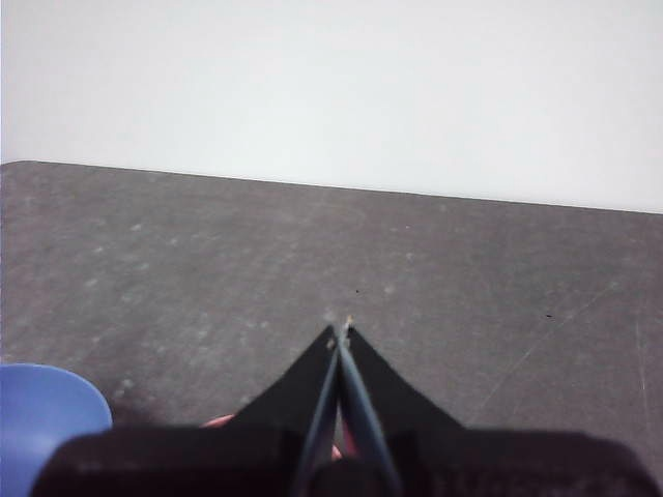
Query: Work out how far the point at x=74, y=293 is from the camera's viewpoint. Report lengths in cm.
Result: about 58.3 cm
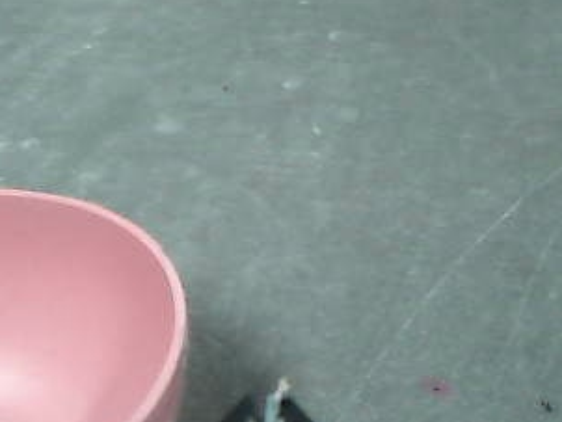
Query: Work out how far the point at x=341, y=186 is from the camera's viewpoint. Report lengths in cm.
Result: about 41.3 cm
